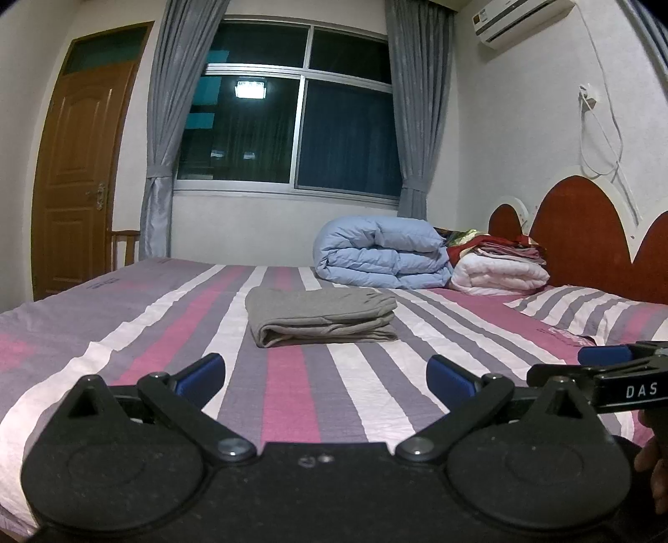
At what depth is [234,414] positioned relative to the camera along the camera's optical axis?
11.45 inches

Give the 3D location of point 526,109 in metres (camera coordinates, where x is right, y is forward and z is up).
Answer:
(1.143, 1.302, 1.005)

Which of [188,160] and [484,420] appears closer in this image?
[484,420]

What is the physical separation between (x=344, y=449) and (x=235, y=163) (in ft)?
6.847

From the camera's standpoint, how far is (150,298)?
2.359 feet

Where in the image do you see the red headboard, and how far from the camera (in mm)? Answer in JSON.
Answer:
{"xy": [583, 234], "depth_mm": 980}

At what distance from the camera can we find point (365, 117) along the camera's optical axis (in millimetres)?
1986

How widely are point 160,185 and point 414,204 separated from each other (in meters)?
1.642

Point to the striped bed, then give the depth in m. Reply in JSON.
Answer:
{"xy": [293, 387], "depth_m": 0.370}

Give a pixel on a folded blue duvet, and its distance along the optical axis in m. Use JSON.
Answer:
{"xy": [381, 257], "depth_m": 1.158}

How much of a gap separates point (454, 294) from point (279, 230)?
3.971 ft

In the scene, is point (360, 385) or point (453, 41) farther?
point (453, 41)

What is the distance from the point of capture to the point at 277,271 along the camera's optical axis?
1343mm

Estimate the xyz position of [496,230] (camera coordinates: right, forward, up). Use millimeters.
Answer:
(993, 1613, 318)

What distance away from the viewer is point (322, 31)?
179.2 cm

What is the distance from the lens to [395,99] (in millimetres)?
1891

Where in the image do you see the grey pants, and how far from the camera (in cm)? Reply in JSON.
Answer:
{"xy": [321, 317], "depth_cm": 54.0}

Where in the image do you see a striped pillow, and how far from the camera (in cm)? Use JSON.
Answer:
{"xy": [592, 310], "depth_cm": 67.4}

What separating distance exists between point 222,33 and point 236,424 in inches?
99.21

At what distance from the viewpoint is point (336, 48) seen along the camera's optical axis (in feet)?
6.044

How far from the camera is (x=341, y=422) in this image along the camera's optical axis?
0.299 m
